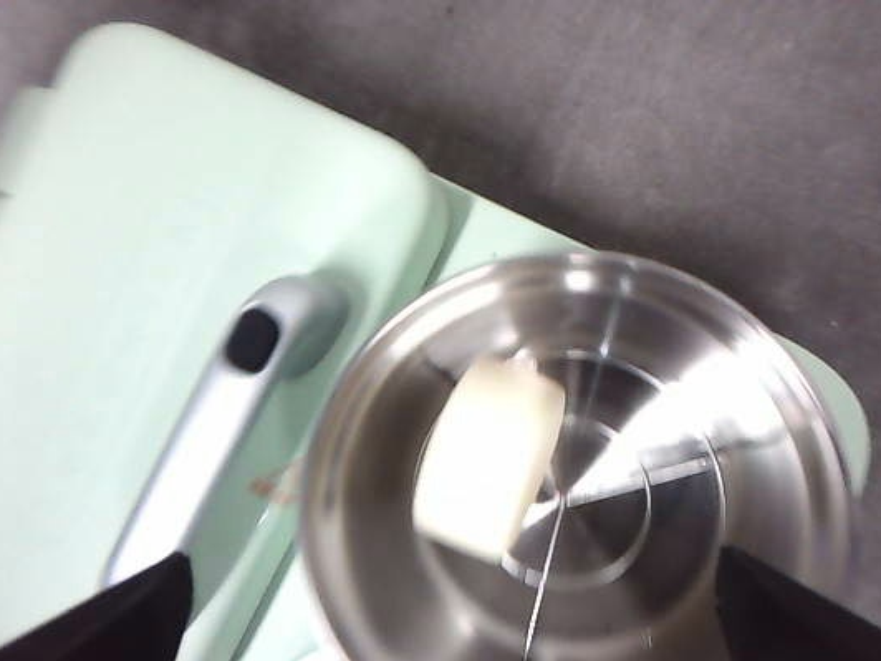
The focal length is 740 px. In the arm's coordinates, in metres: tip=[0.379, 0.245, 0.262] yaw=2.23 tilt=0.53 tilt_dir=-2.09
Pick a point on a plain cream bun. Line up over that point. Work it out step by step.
Plain cream bun: pixel (481, 454)
Where the gripper would land: (544, 524)
Error right in the picture ~ -0.013 m
Error up in the picture ~ 0.024 m
Picture right, in the arm's axes = (cos(yaw), sin(yaw)) = (cos(2.23), sin(2.23)) = (-0.612, 0.790)
Picture up, in the arm's axes = (-sin(yaw), cos(yaw)) = (-0.790, -0.612)
Move = error right * picture right + error up * picture up = -0.013 * (-0.612, 0.790) + 0.024 * (-0.790, -0.612) = (-0.011, -0.025) m
Target = tip + move = (0.379, 0.245) + (-0.011, -0.025) = (0.368, 0.220) m
Distance to move = sqrt((-0.011)**2 + (-0.025)**2) = 0.027 m
Lined up to begin with (within 0.02 m)? 0.027 >= 0.02, so no
